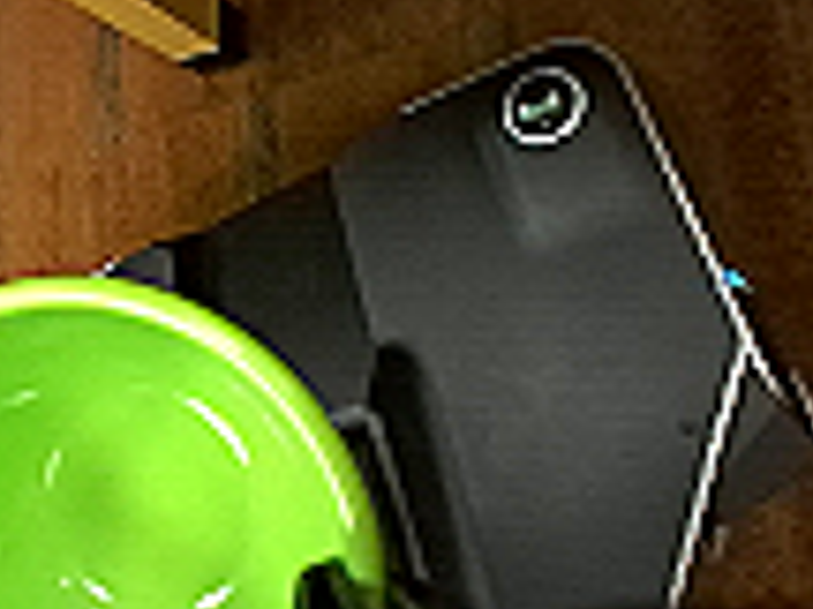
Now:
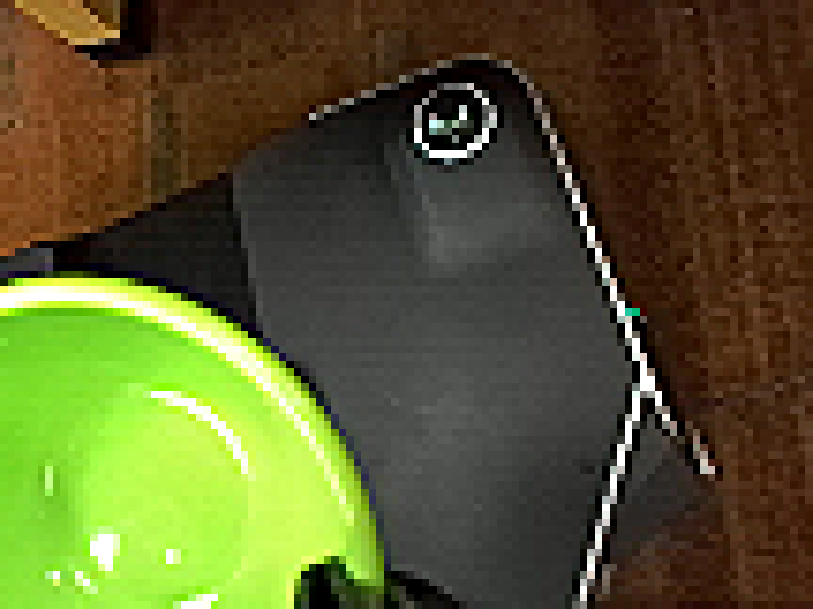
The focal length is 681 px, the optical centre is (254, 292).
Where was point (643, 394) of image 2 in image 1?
[745, 357]
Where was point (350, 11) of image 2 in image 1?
[438, 3]
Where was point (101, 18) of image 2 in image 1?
[200, 33]
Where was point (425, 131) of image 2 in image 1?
[515, 117]
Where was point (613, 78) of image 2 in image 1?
[725, 49]
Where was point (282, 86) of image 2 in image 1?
[376, 81]
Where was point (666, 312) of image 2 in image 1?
[791, 284]
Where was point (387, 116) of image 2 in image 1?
[478, 104]
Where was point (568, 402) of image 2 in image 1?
[671, 372]
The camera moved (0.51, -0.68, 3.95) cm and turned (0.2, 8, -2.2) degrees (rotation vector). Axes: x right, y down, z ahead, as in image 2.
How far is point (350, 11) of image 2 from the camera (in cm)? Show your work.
Same point in image 1: (438, 3)
Lens distortion: small
Corrected for the turn = (438, 3) rotated by (-0.2, -8, 2.2) degrees = (349, 19)
Parallax in y = 19 - 11 = 8 px, too small to triangulate
Depth ≈ 79.6 cm
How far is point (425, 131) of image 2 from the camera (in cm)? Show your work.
Same point in image 1: (515, 117)
Lens distortion: small
Corrected for the turn = (515, 117) rotated by (-0.2, -8, 2.2) degrees = (417, 135)
Parallax in x = 417 - 425 = -8 px, too small to triangulate
Depth ≈ 45.9 cm
